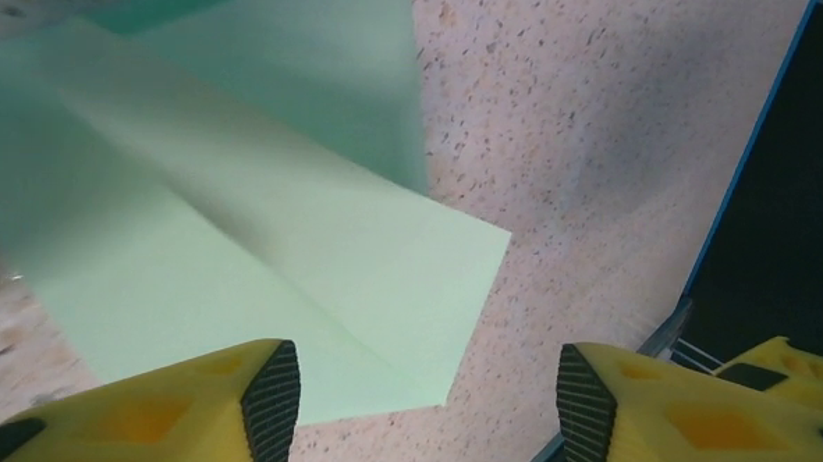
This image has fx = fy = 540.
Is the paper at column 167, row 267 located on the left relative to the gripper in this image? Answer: Yes.
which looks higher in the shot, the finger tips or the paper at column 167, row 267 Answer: The paper at column 167, row 267.
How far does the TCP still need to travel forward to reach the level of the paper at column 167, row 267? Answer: Roughly 0.022 meters.
